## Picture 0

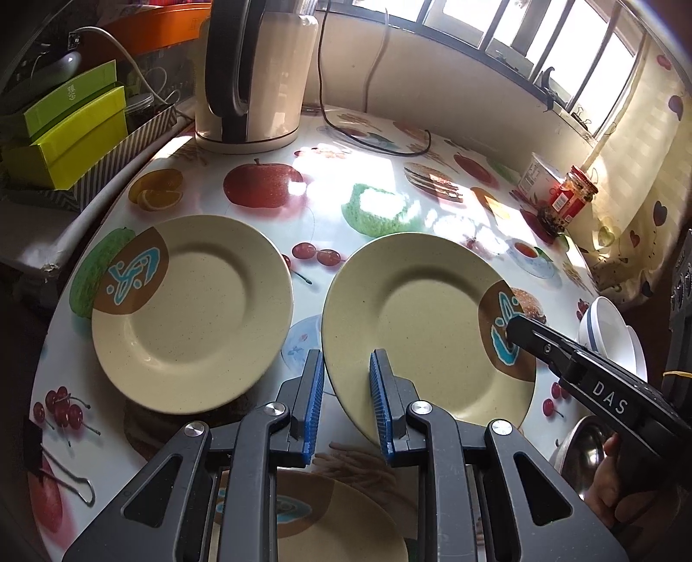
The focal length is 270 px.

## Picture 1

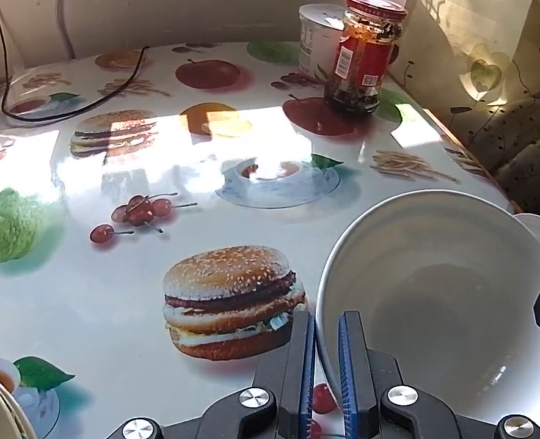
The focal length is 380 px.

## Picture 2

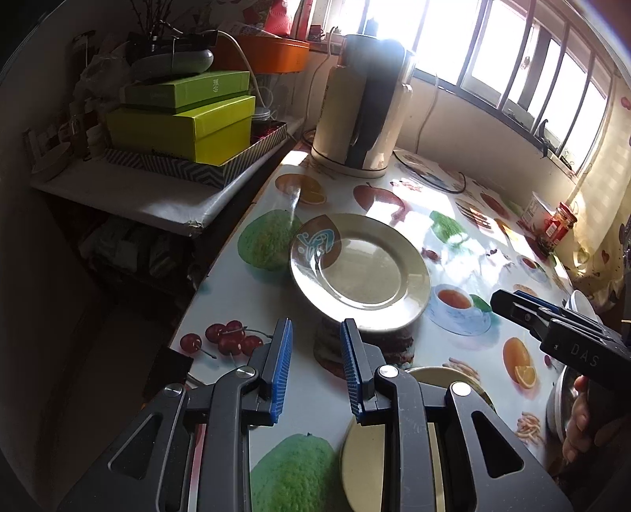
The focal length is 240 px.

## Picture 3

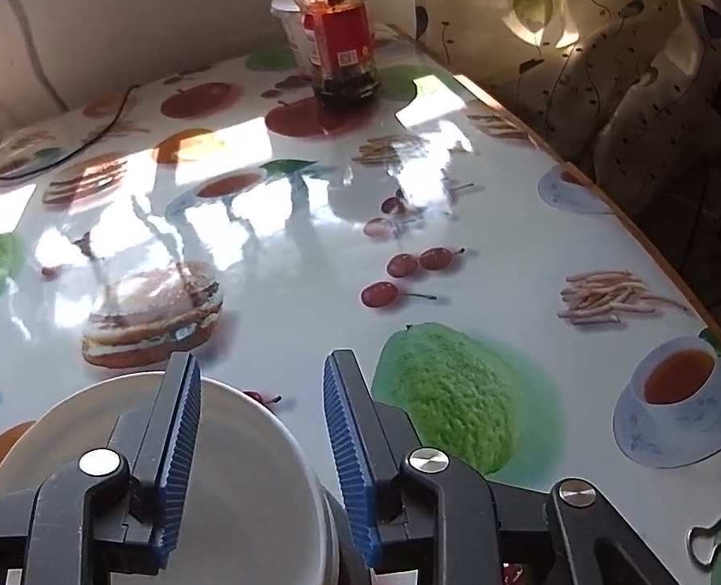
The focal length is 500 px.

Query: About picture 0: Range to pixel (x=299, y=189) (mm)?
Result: About 250 mm.
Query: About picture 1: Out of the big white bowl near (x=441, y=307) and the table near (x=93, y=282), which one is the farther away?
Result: The table, by depth.
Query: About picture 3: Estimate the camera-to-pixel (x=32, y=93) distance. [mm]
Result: I'd estimate 547 mm.
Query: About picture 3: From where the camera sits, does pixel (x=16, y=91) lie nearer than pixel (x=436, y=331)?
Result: no
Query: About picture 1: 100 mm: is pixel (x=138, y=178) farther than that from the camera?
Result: yes
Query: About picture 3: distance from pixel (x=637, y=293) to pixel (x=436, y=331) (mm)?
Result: Somewhere around 122 mm.
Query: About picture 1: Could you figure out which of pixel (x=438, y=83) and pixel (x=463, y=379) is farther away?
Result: Probably pixel (x=438, y=83).
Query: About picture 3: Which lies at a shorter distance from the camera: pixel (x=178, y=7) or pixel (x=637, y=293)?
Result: The closer one is pixel (x=637, y=293).
